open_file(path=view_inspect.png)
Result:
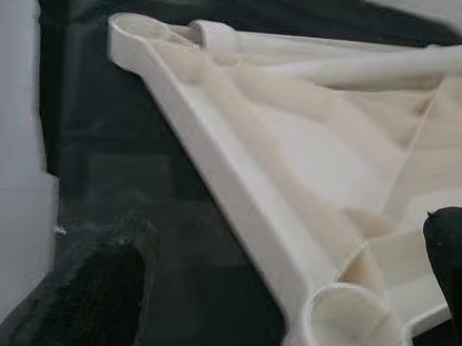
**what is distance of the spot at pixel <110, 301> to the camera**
about 7.3cm

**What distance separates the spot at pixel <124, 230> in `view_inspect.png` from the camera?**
about 9.0cm

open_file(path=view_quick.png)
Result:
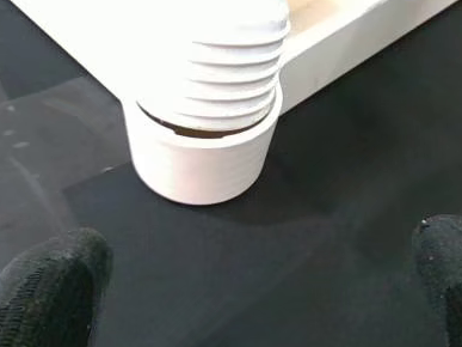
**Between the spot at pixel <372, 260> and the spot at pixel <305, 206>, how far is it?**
about 3.6cm

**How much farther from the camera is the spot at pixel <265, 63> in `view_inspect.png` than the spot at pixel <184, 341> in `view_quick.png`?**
27.7cm

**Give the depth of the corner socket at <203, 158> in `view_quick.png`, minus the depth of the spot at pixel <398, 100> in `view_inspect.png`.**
-30.2cm

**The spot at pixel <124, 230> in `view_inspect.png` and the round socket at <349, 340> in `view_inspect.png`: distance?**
about 15.7cm

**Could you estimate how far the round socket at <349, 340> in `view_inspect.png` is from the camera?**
about 20.5cm

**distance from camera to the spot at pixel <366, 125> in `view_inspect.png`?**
about 39.7cm

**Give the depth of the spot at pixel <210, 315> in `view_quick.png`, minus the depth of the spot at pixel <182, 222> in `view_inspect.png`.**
-9.9cm

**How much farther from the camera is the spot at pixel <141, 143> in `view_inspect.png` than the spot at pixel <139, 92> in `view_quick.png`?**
16.2cm

